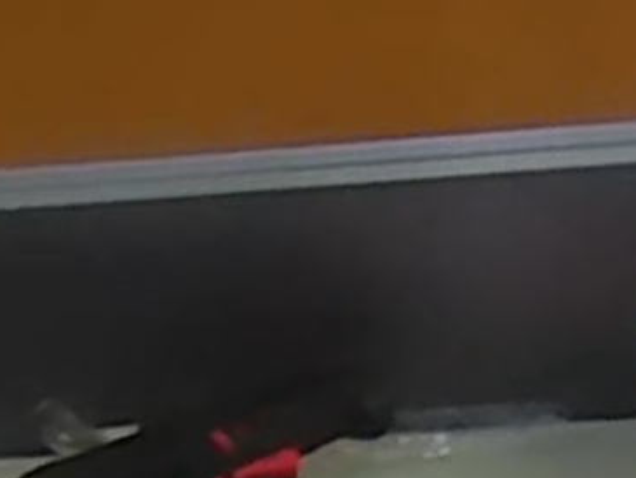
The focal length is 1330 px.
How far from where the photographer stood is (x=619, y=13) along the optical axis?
2.531 ft

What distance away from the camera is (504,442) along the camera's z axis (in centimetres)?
69.7

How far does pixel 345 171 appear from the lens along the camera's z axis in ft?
2.235

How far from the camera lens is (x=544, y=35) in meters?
0.845

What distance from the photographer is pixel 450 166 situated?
0.678m

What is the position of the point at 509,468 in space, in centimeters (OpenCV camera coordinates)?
(9.9, 11.8, 68.0)

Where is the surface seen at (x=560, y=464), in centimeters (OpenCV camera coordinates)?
(12.5, 11.6, 68.1)

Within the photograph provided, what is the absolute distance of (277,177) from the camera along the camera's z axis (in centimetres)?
68.7

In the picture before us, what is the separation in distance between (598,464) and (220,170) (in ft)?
0.809

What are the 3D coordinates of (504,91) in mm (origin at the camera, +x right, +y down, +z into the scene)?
(130, -103, 927)

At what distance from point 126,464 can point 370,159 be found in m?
0.194

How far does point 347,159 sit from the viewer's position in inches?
26.69

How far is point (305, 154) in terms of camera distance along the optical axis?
2.215 feet

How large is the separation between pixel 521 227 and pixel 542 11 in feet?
0.631

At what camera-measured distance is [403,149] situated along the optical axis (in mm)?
675

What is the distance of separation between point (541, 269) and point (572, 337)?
4.1 centimetres
